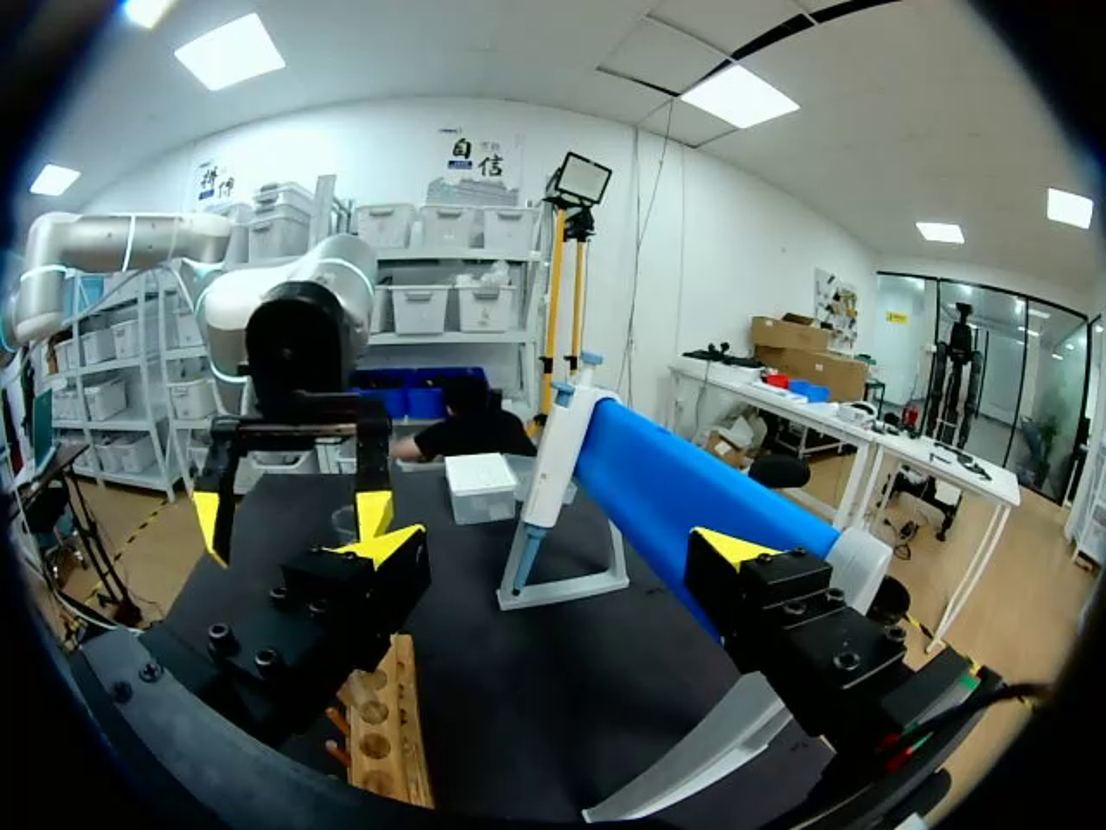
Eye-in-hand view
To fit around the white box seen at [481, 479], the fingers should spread 102mm.
